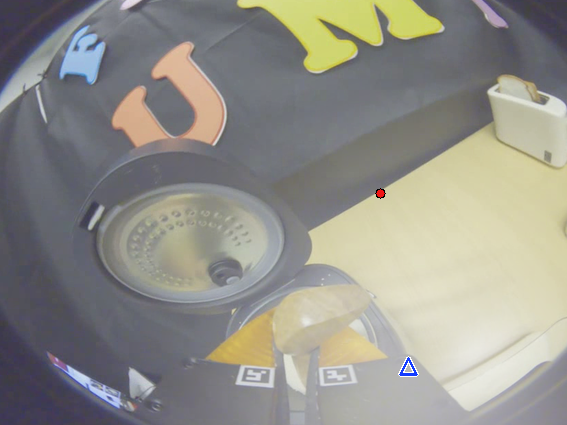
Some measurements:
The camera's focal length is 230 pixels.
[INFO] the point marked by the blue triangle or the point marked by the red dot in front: The point marked by the blue triangle
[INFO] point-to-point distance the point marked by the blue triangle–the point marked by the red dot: 20.1 in
